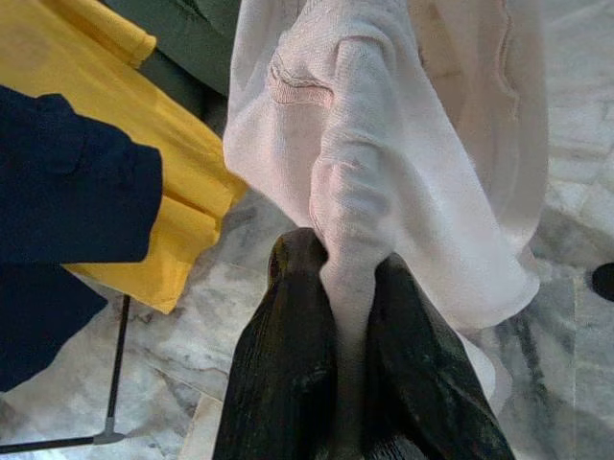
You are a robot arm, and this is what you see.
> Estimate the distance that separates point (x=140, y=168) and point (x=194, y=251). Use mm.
299 mm
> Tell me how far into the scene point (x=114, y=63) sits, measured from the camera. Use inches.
23.9 in
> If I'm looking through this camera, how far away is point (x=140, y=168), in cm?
58.7 cm
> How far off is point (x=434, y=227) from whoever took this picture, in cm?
10.8 cm
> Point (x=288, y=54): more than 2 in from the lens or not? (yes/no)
yes
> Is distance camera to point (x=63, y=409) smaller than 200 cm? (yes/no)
yes
